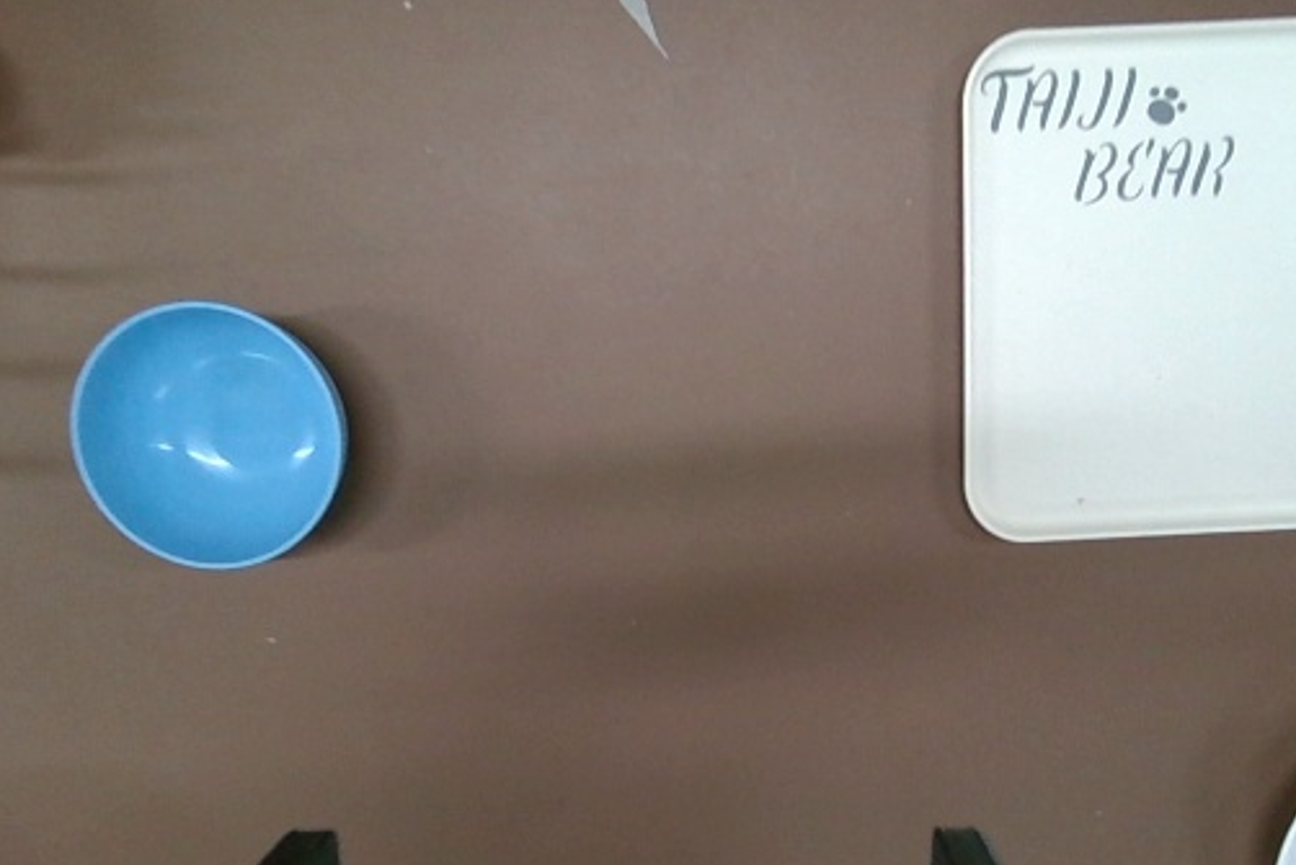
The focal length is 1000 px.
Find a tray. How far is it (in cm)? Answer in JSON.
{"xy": [1243, 228], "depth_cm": 52.3}
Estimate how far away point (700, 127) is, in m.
0.52
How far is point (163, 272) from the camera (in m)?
0.53
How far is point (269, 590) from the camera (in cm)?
55.9
